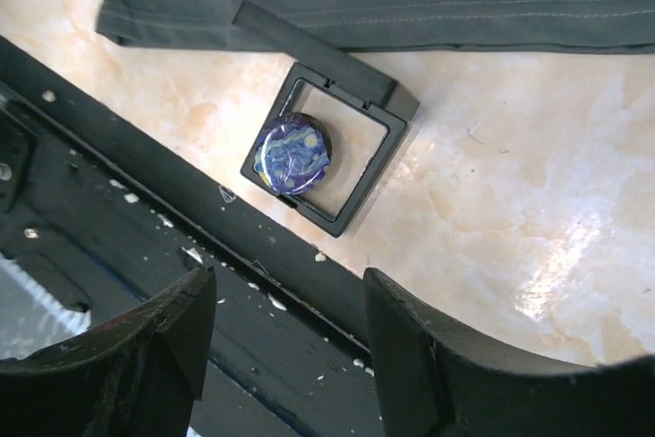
**Question:** Report the distance the fabric at <581, 26> lies ahead of the fingertips along the gripper's heading.
**Answer:** 0.090 m

**Question:** left/right distance from the fingertips to the fabric at <581, 26>
**Answer:** 0.126 m right

